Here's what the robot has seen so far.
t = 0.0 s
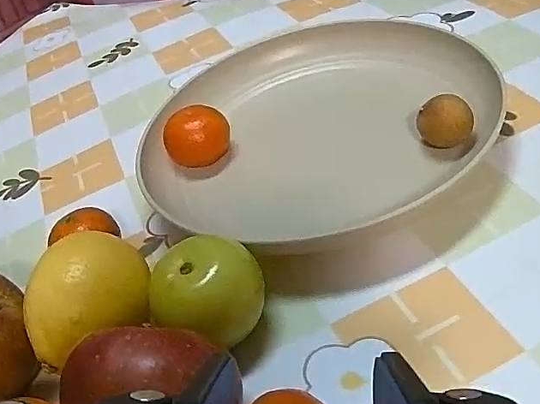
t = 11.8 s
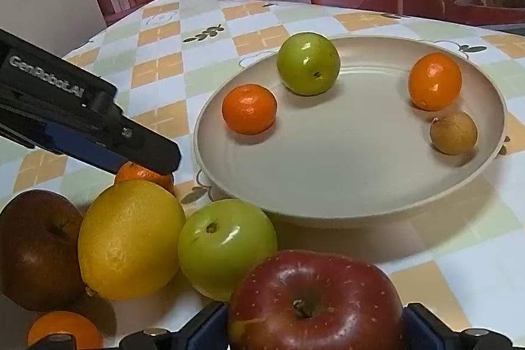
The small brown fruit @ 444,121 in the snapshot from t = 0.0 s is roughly 29mm across.
